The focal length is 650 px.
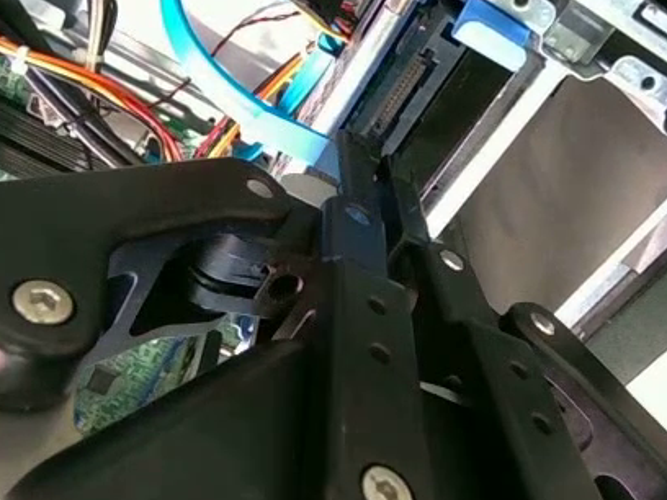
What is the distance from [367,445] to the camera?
0.070m

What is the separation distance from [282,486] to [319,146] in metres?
0.104

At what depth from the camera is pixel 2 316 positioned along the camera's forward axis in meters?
0.067

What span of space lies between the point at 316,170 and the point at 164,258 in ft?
0.231

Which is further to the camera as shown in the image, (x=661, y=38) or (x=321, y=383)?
(x=661, y=38)

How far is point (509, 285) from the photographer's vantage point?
10.06 inches

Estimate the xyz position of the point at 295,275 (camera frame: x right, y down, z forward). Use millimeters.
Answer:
(-6, 4, 108)

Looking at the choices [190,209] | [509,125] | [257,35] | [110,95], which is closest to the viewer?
[190,209]

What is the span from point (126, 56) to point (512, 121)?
0.719 feet

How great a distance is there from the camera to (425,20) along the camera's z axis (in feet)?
0.490

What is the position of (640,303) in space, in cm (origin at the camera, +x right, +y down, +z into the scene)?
(7.6, 1.3, 16.1)

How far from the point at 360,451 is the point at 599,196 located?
0.551 feet

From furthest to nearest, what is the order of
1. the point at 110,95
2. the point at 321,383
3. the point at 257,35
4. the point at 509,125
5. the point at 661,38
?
1. the point at 257,35
2. the point at 110,95
3. the point at 509,125
4. the point at 661,38
5. the point at 321,383

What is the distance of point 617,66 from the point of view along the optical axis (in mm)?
145

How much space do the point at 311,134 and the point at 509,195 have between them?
0.505ft

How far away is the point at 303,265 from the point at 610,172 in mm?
141

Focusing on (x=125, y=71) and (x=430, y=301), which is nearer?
(x=430, y=301)

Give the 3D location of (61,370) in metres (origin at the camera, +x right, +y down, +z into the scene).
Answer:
(-0.029, 0.013, 0.069)

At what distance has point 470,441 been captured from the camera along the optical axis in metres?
0.088

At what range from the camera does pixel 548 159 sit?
0.266 metres

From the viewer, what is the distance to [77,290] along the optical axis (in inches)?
2.94

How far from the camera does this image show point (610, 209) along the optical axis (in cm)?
19.2

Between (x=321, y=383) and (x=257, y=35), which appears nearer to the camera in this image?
(x=321, y=383)
